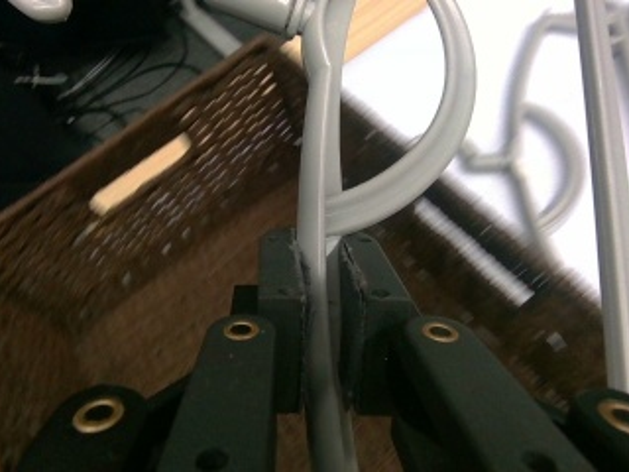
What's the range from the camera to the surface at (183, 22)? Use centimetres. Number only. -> 155.5
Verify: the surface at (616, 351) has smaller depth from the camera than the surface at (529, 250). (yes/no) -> yes
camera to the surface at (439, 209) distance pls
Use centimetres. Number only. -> 23.8
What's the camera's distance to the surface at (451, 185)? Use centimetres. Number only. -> 22.3
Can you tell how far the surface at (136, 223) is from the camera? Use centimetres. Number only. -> 33.1
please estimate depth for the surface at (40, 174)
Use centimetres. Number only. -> 120.3
